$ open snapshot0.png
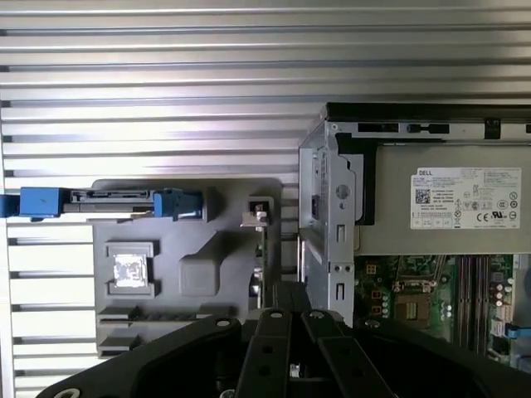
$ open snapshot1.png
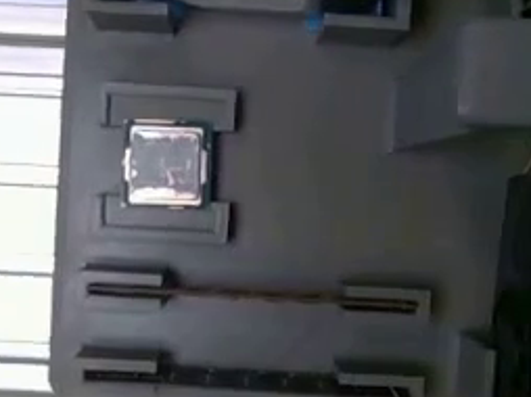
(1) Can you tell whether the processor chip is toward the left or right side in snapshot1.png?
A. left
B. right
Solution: A. left
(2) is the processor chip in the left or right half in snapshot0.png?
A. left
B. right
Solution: A. left
